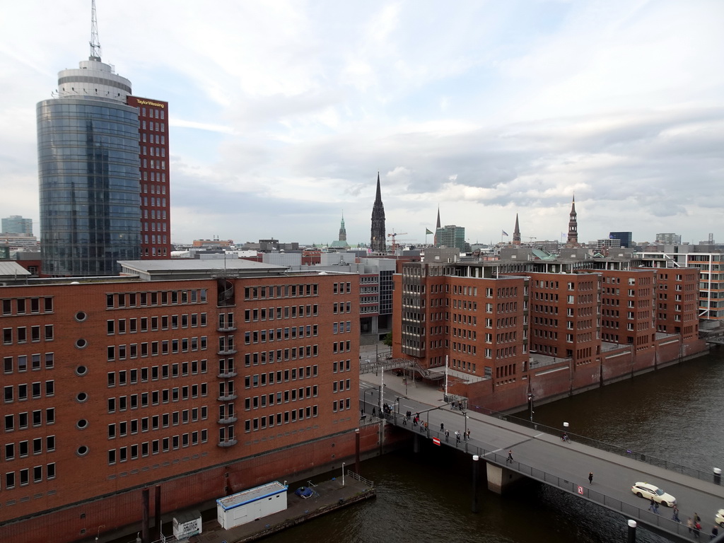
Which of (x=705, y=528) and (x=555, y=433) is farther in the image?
(x=555, y=433)

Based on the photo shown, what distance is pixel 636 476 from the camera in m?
53.1

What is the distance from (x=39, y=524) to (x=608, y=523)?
54.2 metres

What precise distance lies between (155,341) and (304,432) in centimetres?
2150

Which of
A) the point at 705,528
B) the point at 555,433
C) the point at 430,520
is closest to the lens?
the point at 705,528

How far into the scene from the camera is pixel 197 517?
5138cm

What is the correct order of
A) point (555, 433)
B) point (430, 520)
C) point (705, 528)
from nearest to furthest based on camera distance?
point (705, 528), point (430, 520), point (555, 433)

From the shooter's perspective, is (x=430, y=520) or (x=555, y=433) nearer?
(x=430, y=520)

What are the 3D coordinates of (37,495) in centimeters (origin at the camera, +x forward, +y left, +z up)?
(4466, 2825, -1950)

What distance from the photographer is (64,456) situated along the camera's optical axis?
4597 cm

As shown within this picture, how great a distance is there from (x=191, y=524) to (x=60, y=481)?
487 inches

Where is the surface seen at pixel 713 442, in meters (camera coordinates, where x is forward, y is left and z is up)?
(74.62, -51.11, -24.86)

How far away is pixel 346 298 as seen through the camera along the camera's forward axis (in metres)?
65.5

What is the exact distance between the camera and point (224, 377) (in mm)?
55062

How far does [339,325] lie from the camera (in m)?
64.9

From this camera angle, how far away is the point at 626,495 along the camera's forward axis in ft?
161

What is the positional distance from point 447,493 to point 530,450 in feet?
35.9

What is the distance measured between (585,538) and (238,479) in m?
36.2

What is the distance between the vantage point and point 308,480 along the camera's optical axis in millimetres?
61906

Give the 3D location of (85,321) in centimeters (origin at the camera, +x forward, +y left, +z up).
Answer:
(4712, 2545, -458)

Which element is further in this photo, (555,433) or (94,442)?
(555,433)

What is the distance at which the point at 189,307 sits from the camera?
53.3 meters

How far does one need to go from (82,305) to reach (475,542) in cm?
4355
